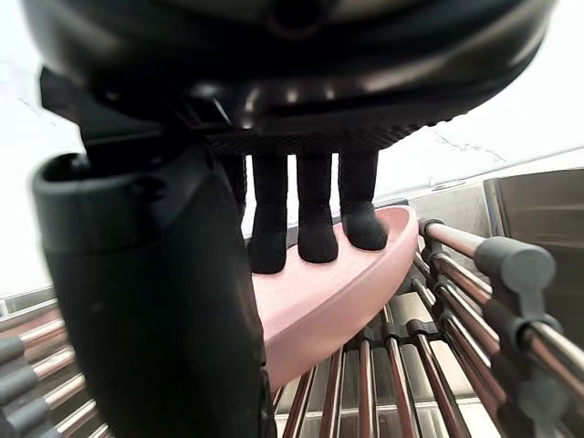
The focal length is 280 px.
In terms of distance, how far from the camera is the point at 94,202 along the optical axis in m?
0.041

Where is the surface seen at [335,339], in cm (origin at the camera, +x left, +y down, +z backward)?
(-1.2, 3.8, -8.8)

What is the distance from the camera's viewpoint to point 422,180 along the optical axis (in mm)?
385

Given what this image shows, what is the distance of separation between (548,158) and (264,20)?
453 millimetres

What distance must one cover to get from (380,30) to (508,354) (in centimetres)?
8.0

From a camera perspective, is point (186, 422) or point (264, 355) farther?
point (264, 355)

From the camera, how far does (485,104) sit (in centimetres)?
35.6

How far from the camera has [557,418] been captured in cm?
6.7

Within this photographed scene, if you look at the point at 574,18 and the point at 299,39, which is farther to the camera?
the point at 574,18

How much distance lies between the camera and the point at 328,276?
160mm

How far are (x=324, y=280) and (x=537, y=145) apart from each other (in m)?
0.372

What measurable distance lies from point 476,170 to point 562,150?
10.2cm

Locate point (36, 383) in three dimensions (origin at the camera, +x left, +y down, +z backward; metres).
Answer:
(0.134, 0.083, -0.137)

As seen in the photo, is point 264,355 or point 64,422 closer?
point 264,355

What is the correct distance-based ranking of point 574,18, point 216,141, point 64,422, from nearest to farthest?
point 216,141
point 64,422
point 574,18

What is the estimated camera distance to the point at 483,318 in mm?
82

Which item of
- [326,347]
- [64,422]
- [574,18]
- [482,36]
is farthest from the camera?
[574,18]

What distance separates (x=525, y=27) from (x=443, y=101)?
0.051ft

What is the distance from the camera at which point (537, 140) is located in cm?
34.9

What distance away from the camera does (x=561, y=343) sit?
0.062 meters

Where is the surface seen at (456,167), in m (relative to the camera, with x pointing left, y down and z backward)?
(-0.217, -0.075, -0.373)

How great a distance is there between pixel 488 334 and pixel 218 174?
0.095m

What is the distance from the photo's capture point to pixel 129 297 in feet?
0.142
